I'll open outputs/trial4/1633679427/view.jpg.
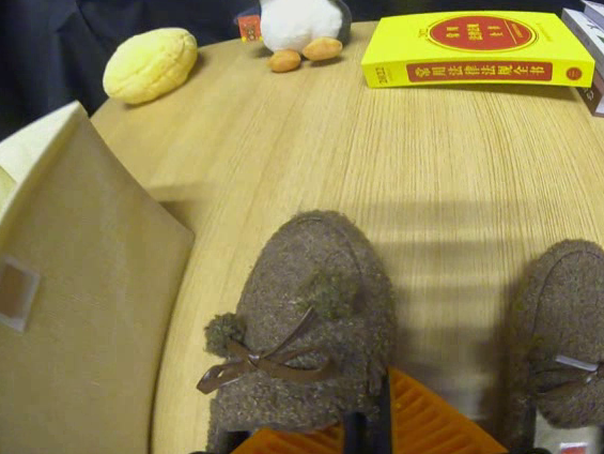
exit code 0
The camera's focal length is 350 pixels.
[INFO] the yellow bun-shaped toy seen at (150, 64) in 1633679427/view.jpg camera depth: 46.0 cm
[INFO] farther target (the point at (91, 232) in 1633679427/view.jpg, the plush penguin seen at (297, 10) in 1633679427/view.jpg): the plush penguin seen at (297, 10) in 1633679427/view.jpg
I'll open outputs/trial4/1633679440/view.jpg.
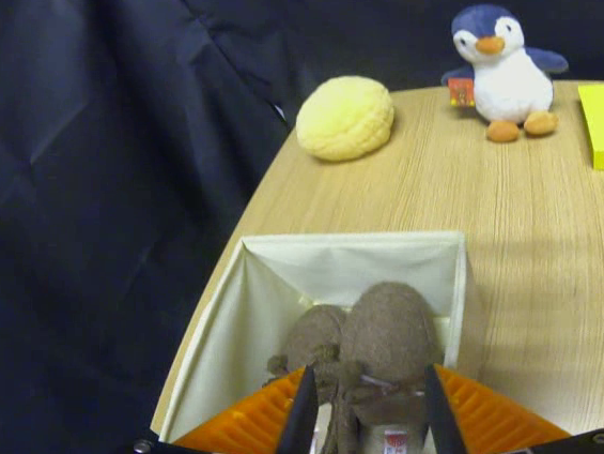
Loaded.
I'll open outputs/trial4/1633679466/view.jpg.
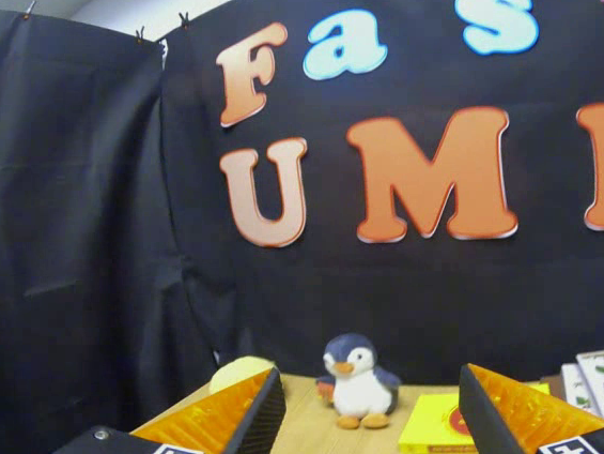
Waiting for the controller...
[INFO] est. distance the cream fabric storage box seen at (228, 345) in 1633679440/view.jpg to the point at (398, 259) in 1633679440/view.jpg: 17.4 cm
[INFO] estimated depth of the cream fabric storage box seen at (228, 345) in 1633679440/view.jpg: 29.5 cm
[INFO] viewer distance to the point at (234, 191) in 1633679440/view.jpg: 107.7 cm
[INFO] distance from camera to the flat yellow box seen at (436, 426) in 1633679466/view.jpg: 47.3 cm
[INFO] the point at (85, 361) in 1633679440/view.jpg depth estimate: 66.0 cm
